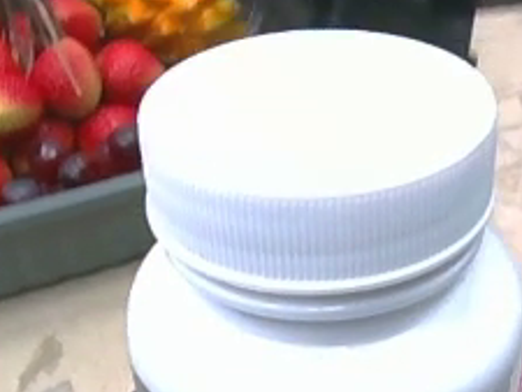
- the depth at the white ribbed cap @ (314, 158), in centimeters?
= 8.8
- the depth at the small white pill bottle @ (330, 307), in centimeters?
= 9.0
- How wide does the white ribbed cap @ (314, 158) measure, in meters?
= 0.035
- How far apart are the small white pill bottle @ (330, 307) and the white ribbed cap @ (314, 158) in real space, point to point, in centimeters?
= 1.5
